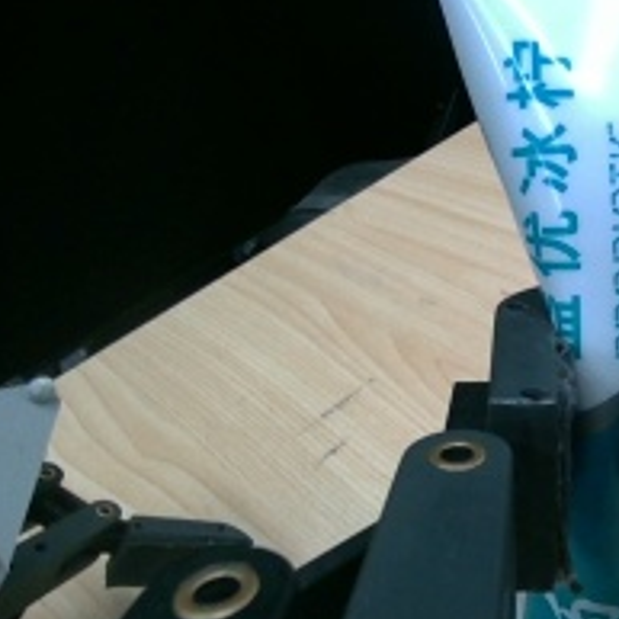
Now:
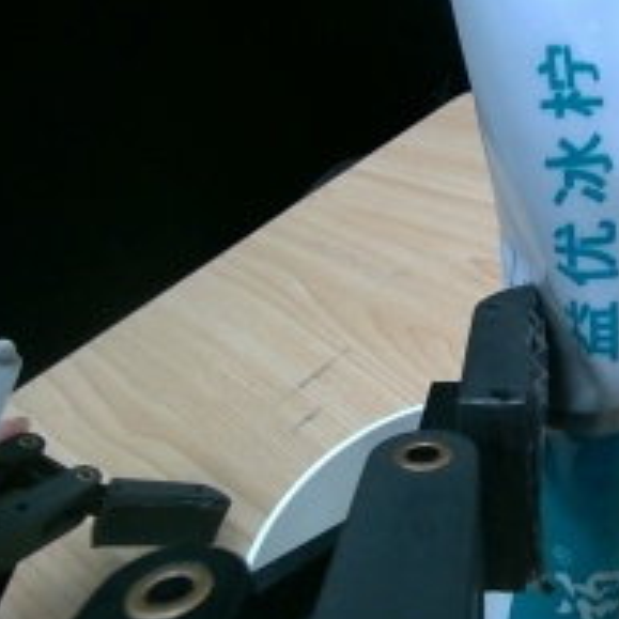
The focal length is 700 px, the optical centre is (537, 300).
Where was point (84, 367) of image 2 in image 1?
[93, 379]
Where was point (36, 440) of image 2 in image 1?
[55, 472]
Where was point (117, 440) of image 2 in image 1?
[127, 462]
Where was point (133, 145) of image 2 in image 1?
[133, 139]
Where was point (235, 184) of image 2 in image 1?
[234, 183]
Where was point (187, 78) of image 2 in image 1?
[193, 74]
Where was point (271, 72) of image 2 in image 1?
[277, 73]
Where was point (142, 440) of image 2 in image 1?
[155, 464]
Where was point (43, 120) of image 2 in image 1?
[43, 108]
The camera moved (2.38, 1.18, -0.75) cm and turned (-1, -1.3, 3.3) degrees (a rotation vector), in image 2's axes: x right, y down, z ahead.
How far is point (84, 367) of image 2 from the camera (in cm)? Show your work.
Match in image 1: (93, 379)
Lens distortion: small
Corrected for the turn = (93, 379) rotated by (1, 1.3, -3.3) degrees = (121, 390)
Shift in x = 121 - 84 = 37 px
Pixels from centre = 121 - 537 = -416 px
Depth = (focal length × move right - pixels from centre × move ahead) / shift = (700 × 2.38 - (-416) × (-0.75)) / 37 = (1666 - 312) / 37 = 1354 / 37 = 36.6 cm
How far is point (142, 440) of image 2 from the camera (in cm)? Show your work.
Match in image 1: (155, 464)
Lens distortion: small
Corrected for the turn = (155, 464) rotated by (1, 1.3, -3.3) degrees = (186, 470)
Shift in x = 186 - 142 = 44 px
Pixels from centre = 186 - 537 = -351 px
Depth = (focal length × move right - pixels from centre × move ahead) / shift = (700 × 2.38 - (-351) × (-0.75)) / 44 = (1666 - 263.25) / 44 = 1402.75 / 44 = 31.9 cm
